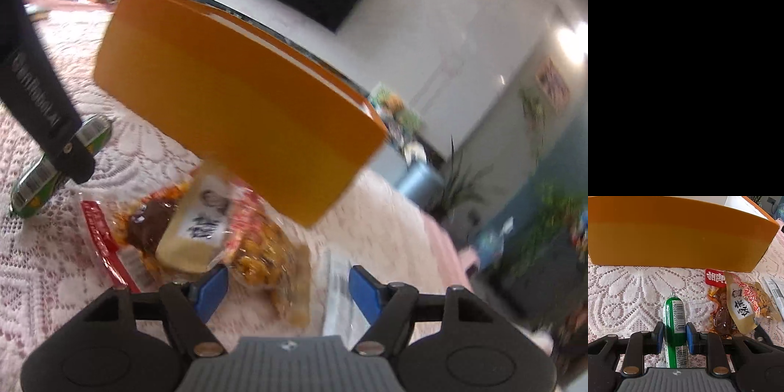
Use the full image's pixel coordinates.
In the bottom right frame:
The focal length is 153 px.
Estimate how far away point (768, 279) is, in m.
0.267
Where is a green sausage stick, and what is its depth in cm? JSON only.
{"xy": [674, 314], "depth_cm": 13.7}
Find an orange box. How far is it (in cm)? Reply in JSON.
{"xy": [676, 234], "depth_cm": 18.9}
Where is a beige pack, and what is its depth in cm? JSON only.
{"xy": [741, 311], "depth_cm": 19.2}
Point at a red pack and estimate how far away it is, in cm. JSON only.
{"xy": [714, 277], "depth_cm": 23.0}
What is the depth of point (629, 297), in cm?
19.4
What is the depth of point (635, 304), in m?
0.189
